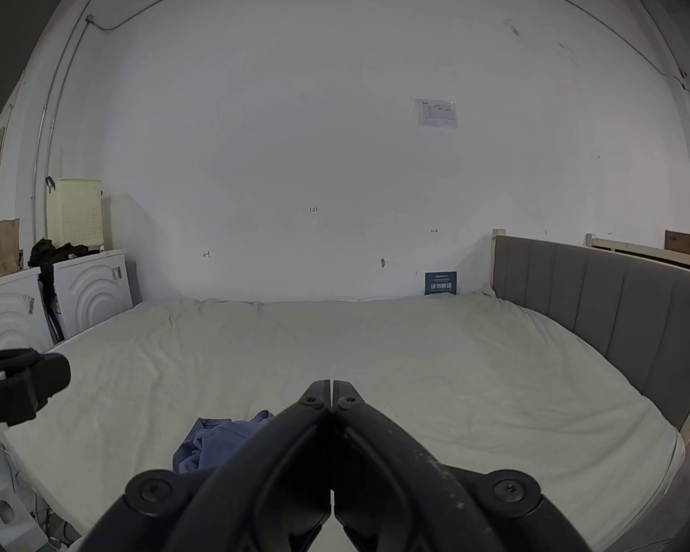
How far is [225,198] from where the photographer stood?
1.26m

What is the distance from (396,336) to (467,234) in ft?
2.51

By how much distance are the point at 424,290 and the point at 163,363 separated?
3.948ft

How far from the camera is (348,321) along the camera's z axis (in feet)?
3.18

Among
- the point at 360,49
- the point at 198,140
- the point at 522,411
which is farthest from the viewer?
the point at 198,140

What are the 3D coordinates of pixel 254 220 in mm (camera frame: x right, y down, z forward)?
(-477, -294, 1276)

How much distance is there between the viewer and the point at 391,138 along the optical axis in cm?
116.6

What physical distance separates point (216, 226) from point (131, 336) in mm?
755

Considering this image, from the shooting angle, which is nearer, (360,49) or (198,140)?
(360,49)

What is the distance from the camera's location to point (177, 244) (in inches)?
51.99

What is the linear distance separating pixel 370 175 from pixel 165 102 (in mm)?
1446

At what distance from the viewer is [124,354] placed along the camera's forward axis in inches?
24.72

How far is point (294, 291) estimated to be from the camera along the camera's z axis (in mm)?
1338

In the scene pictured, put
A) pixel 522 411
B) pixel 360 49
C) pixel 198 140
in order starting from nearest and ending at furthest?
pixel 522 411 < pixel 360 49 < pixel 198 140

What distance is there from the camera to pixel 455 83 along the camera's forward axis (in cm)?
107.3

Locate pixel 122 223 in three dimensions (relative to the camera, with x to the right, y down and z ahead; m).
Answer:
(-1.545, -0.362, 1.310)

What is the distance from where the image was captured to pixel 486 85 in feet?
3.47

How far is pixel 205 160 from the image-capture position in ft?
3.99

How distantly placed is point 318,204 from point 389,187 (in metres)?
0.37

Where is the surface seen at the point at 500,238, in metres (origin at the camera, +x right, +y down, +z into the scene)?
(0.757, -0.179, 1.088)

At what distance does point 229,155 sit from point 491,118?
4.864 ft

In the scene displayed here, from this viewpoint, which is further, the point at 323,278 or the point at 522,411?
the point at 323,278
